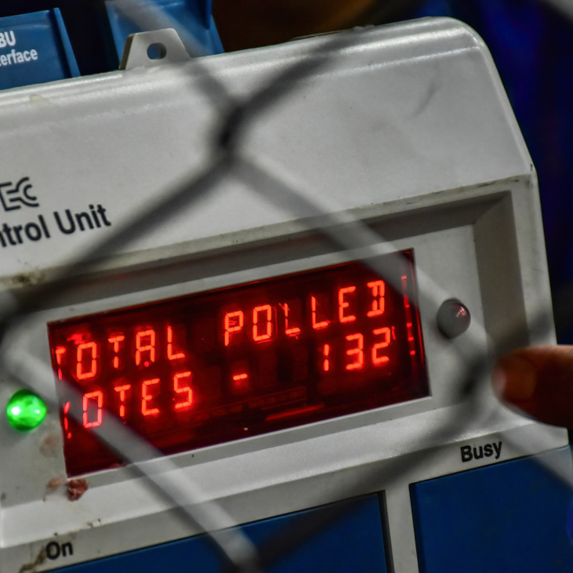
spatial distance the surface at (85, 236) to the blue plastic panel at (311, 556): 88mm
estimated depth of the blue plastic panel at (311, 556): 326mm
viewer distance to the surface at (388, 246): 329mm
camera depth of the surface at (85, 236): 305mm
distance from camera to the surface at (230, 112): 321mm
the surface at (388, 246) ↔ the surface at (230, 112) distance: 47mm
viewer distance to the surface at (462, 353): 339mm
